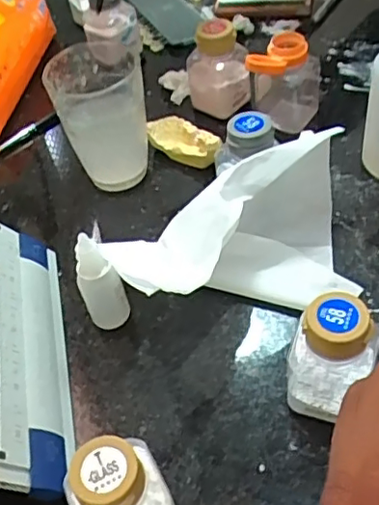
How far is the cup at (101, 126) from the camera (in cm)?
44.1
